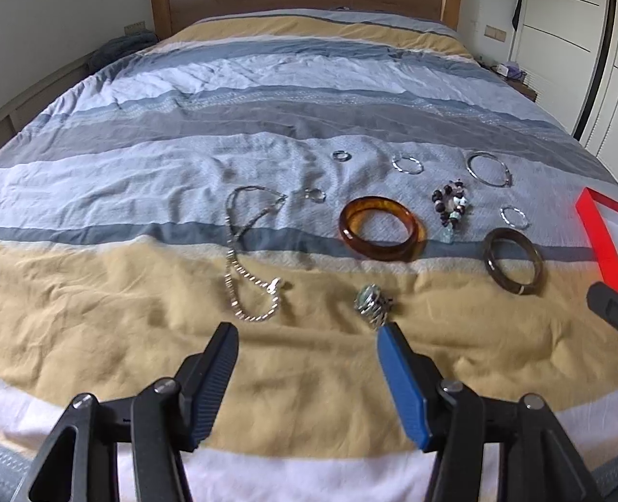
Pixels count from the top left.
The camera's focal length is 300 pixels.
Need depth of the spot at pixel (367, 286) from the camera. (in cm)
22.9cm.

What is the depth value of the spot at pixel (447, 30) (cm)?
110.2cm.

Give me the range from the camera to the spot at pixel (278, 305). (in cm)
21.1cm.

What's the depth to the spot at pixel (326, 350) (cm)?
18.5cm.

